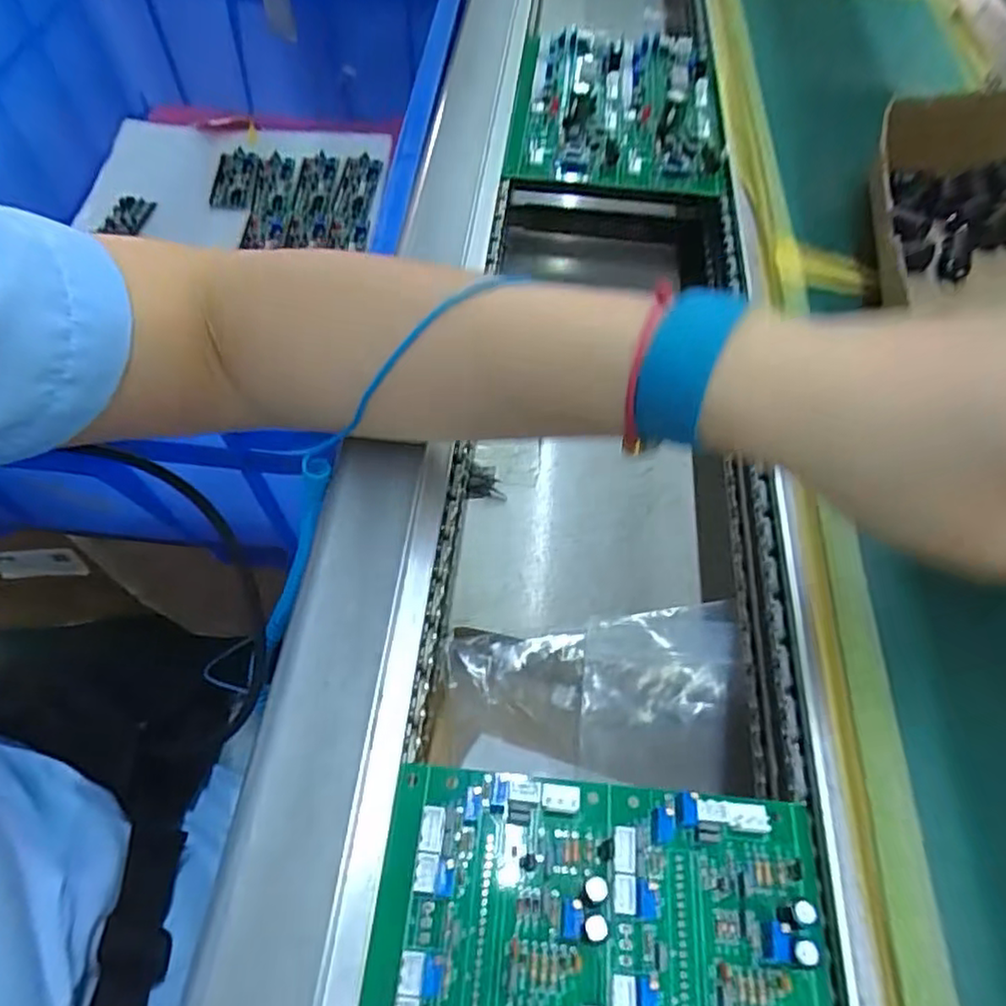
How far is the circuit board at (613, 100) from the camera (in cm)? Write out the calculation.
Edges: (507, 141), (723, 141)
Physical span ≈ 14.3 cm
Span in the image = 723 − 507 = 216 px
Focal length ≈ 680 px
Depth = focal length × physical span ÷ span in the image = 680 × 14.3 ÷ 216 = 45.0 cm
